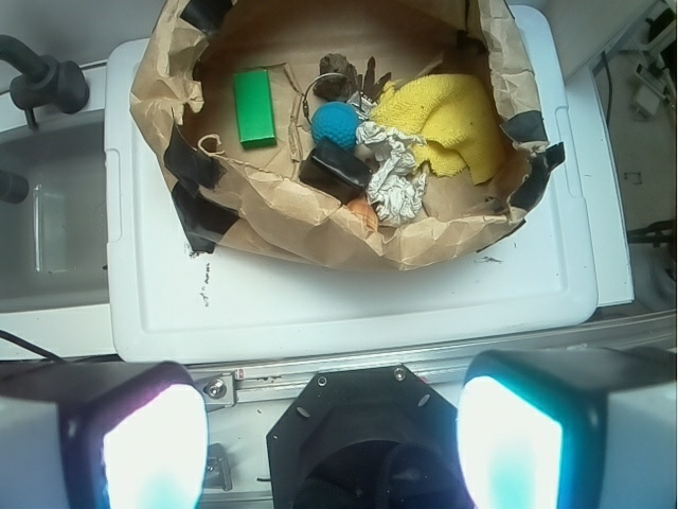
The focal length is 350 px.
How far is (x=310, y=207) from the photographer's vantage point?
0.657ft

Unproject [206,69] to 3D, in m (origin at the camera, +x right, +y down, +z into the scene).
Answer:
(-0.106, -0.174, 0.311)

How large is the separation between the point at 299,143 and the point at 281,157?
0.064 feet

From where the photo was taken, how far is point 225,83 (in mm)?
309

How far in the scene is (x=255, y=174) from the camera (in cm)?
20.4

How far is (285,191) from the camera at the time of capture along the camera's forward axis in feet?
0.665

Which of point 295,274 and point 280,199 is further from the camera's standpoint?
point 295,274

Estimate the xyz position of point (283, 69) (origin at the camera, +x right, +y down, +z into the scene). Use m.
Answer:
(-0.035, -0.172, 0.310)

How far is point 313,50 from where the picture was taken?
30.9cm

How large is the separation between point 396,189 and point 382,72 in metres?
0.117

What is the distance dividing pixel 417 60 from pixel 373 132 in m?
0.095

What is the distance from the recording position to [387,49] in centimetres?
30.5

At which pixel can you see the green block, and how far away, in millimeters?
(254, 107), 300 millimeters

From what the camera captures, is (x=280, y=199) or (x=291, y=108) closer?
(x=280, y=199)

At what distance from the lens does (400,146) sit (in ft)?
0.886

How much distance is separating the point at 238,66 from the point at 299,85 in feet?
0.192

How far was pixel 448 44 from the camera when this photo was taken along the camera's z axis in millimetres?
298
